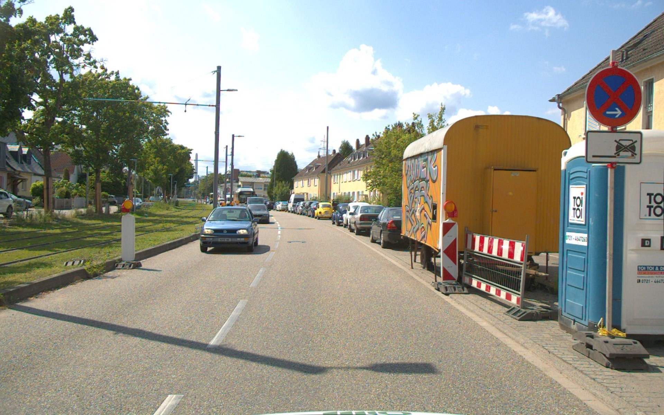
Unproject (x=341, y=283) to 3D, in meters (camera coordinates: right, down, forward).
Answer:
(0.09, 1.46, 10.69)

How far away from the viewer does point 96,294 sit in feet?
30.4

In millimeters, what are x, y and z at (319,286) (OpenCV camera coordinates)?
(-338, 1460, 10346)

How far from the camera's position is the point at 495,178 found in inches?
391

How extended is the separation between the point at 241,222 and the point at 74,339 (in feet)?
37.6

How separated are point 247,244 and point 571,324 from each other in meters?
12.4

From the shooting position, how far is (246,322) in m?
7.17

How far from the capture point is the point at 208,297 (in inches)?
357

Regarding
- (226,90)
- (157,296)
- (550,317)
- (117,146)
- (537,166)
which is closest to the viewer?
(550,317)

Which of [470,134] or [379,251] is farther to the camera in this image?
[379,251]

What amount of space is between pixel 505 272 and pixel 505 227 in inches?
31.7

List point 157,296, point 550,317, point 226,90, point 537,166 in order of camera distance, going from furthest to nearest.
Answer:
point 226,90
point 537,166
point 157,296
point 550,317

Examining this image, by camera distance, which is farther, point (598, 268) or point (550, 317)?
point (550, 317)

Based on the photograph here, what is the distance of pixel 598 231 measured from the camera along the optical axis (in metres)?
6.19

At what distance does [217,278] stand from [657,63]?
655 inches

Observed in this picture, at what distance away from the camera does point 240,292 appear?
962cm

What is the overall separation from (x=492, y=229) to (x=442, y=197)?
1.06 meters

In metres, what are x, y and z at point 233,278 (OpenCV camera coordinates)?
(-2.09, 1.43, 11.21)

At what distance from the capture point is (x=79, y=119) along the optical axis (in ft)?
128

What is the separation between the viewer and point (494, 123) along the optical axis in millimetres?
10288

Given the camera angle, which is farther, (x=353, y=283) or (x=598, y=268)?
(x=353, y=283)

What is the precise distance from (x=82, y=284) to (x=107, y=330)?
417 centimetres

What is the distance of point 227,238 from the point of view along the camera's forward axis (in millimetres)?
17612
